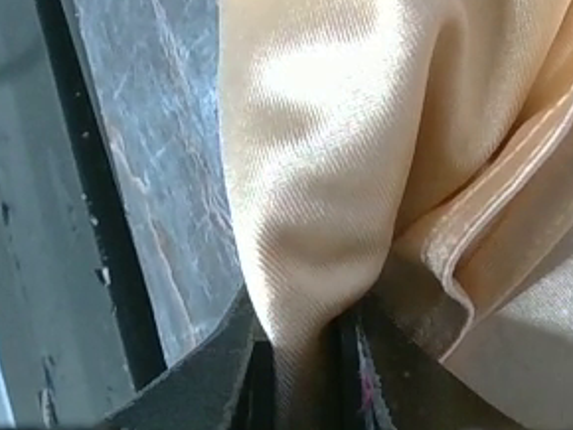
pixel (x=20, y=192) observed depth: 28 centimetres
range to pixel (x=180, y=253): 21 centimetres
pixel (x=520, y=71) depth (from camera): 11 centimetres
direct distance pixel (x=105, y=223)–pixel (x=520, y=71): 16 centimetres
camera depth of pixel (x=105, y=223): 24 centimetres
pixel (x=157, y=66) depth value: 19 centimetres
estimated depth of pixel (x=548, y=8): 10 centimetres
pixel (x=265, y=296) z distance from camera: 11 centimetres
